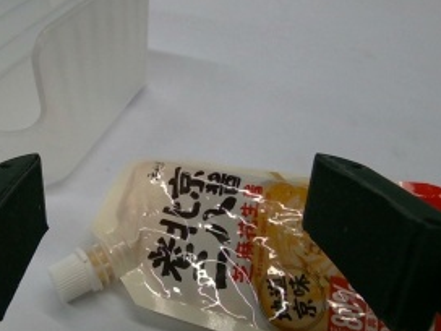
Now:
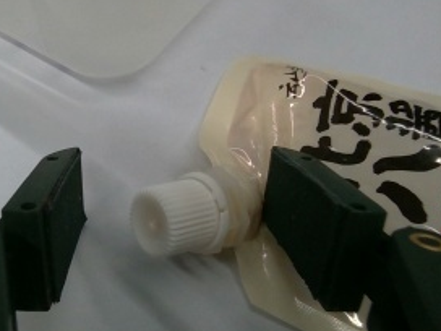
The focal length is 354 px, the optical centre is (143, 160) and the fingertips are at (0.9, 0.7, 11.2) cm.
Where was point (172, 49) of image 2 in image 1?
[87, 160]
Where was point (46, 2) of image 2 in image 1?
[2, 142]
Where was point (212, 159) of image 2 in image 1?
[95, 234]
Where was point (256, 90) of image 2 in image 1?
[135, 179]
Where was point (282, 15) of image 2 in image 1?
[159, 127]
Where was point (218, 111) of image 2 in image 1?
[112, 196]
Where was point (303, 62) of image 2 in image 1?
[169, 157]
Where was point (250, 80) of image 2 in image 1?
[133, 173]
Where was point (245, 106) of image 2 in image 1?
[127, 190]
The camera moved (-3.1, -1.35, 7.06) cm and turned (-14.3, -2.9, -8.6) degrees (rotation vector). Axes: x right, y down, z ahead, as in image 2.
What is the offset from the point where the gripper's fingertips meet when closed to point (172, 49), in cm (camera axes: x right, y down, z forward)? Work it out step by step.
Same point in image 1: (87, 160)
Lens distortion: small
With the camera's turn undone = (87, 160) rotated by (14.3, 2.9, 8.6) degrees = (111, 63)
Disparity in x = 111 - 172 = -61 px
Pixels from centre = 111 - 143 = -32 px
Depth = (focal length * move right - pixels from centre * move ahead) / disparity = (354 * (-3.1) - (-32) * 7.06) / (-61) = (-1097.4 - (-225.92)) / (-61) = -871.48 / (-61) = 14.3 cm
Right of the camera = (x - centre x) * depth / focal length = (172 - 143) * 14.3 / 354 = 1.2 cm
Down from the camera = (y - centre y) * depth / focal length = (49 - 160) * 14.3 / 354 = -4.5 cm
From the fingertips = (right, down, depth) - fingertips = (1.2, -4.5, 14.3) - (0.9, 0.7, 11.2) = (0.3, -5.2, 3.1) cm
Between the fingers? no
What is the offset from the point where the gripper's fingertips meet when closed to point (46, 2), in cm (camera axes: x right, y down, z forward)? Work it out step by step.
Same point in image 1: (2, 142)
Lens distortion: small
With the camera's turn undone = (2, 142) rotated by (14.3, 2.9, 8.6) degrees = (27, 31)
Disparity in y = 31 - 2 = 29 px
Pixels from centre = 31 - 160 = -129 px
Depth = (focal length * move down - pixels from centre * move ahead) / disparity = (354 * (-1.35) - (-129) * 7.06) / 29 = (-477.9 - (-910.74)) / 29 = 432.84 / 29 = 14.9 cm
Right of the camera = (x - centre x) * depth / focal length = (46 - 143) * 14.9 / 354 = -4.1 cm
Down from the camera = (y - centre y) * depth / focal length = (2 - 160) * 14.9 / 354 = -6.7 cm
From the fingertips = (right, down, depth) - fingertips = (-4.1, -6.7, 14.9) - (0.9, 0.7, 11.2) = (-5.0, -7.4, 3.7) cm
Between the fingers? no
